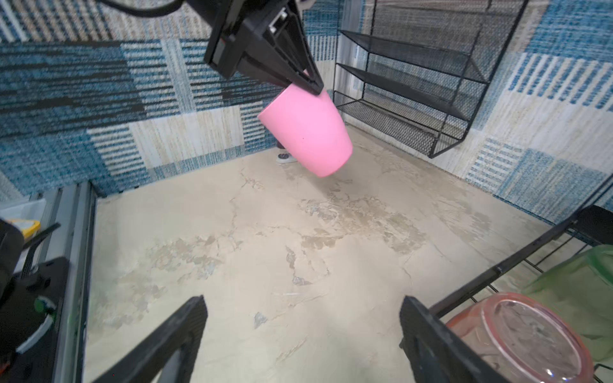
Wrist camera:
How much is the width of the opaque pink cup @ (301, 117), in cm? About 6.7 cm
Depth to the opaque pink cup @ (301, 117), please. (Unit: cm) About 21.3 cm
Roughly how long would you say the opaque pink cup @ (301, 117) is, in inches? About 3.9 in
